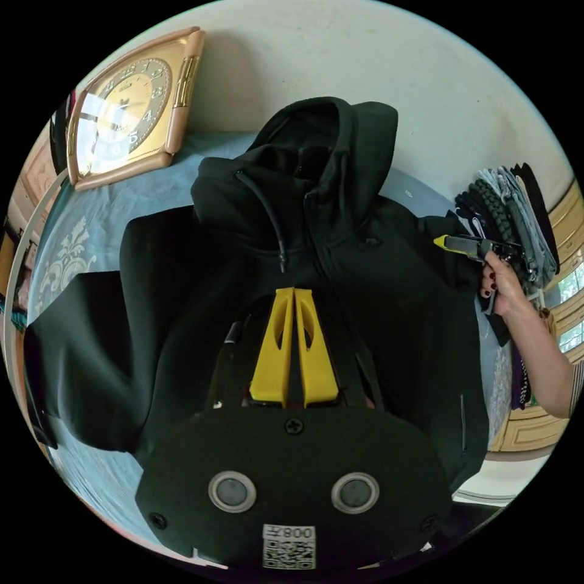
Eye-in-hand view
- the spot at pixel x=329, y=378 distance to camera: 6.7 centimetres
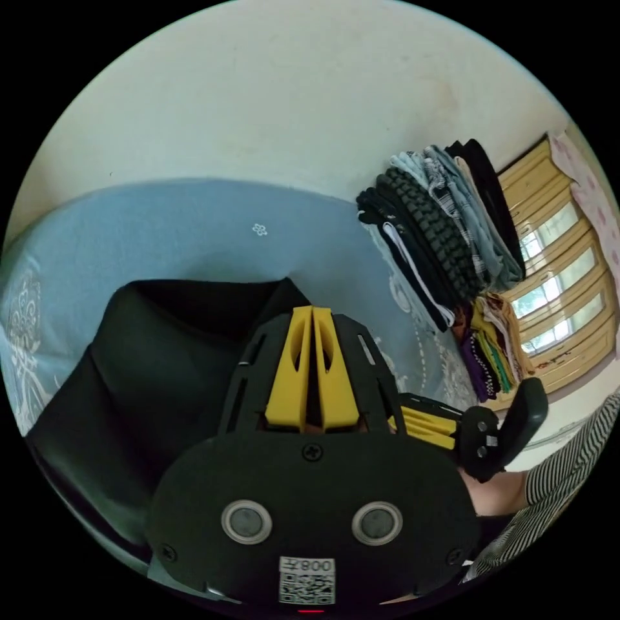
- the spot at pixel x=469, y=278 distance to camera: 39.7 centimetres
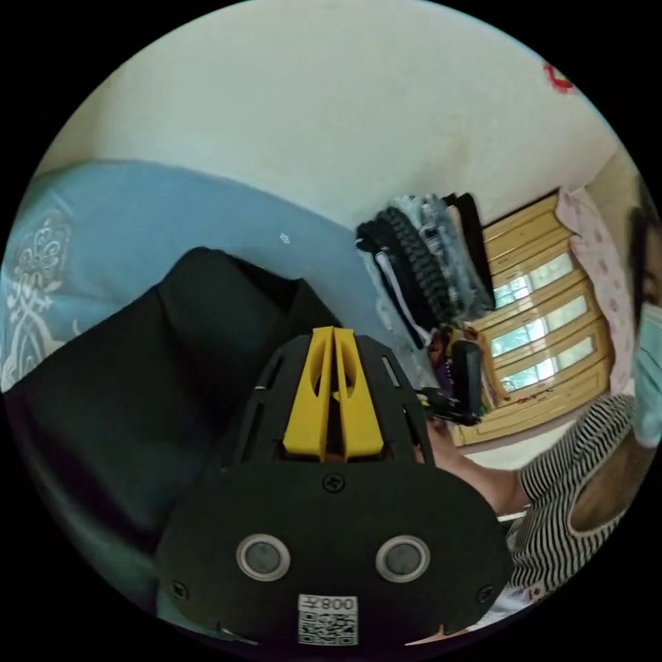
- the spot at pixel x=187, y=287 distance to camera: 16.0 centimetres
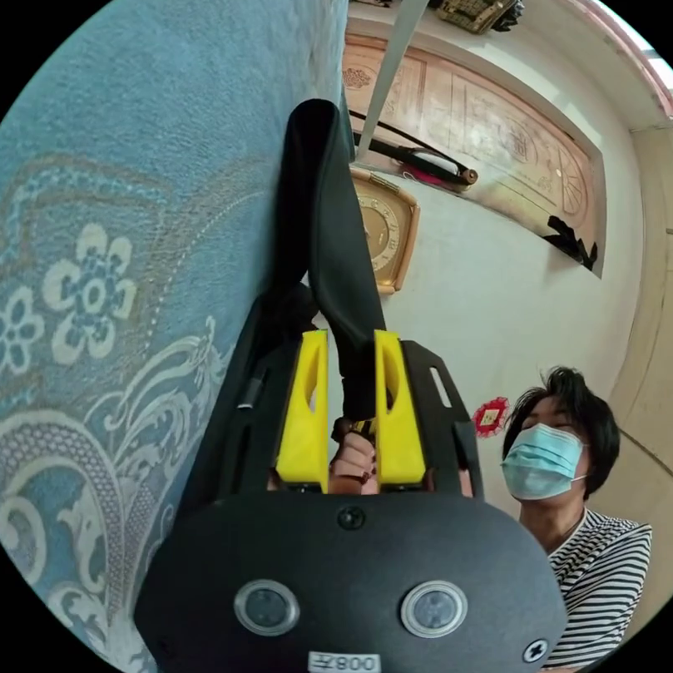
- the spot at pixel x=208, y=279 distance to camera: 14.3 centimetres
